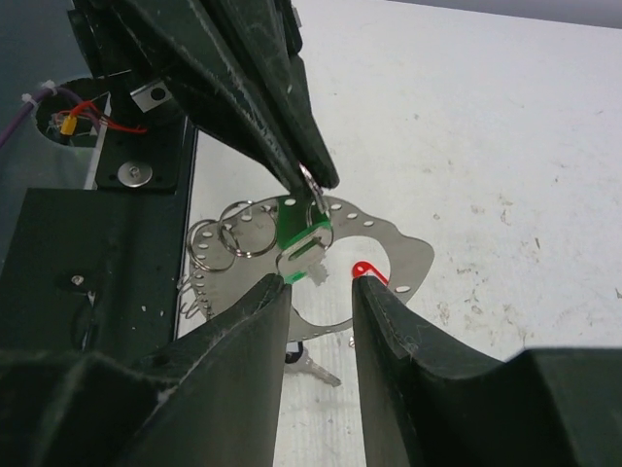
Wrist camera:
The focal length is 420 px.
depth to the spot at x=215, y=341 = 8.7 cm
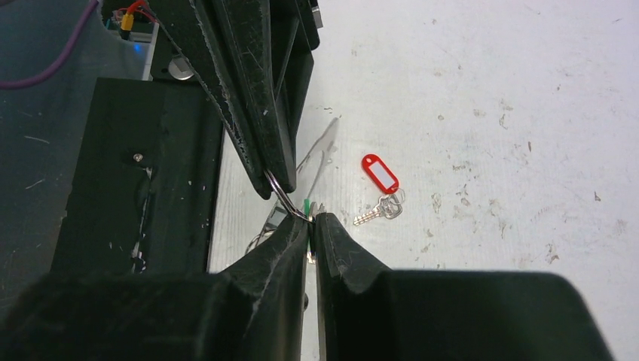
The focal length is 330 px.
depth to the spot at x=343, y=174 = 34.3 cm
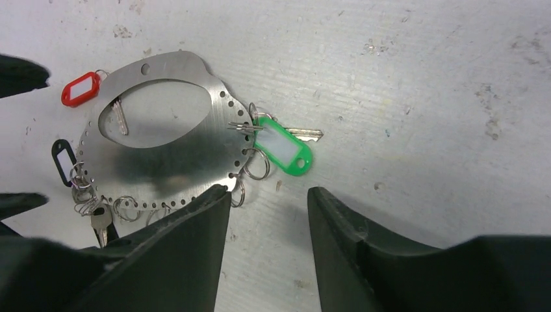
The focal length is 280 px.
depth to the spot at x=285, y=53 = 18.5 cm
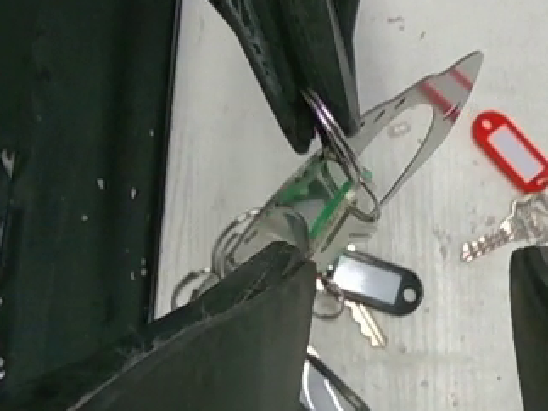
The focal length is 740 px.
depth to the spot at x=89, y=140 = 36.0 cm
